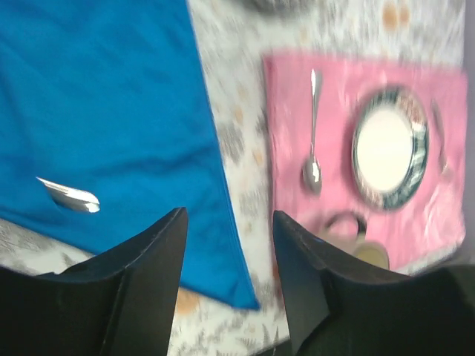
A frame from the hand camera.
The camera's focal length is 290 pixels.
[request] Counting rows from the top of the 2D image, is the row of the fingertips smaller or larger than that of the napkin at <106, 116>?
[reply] larger
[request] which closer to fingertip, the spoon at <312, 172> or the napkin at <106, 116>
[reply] napkin
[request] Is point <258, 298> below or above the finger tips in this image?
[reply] below
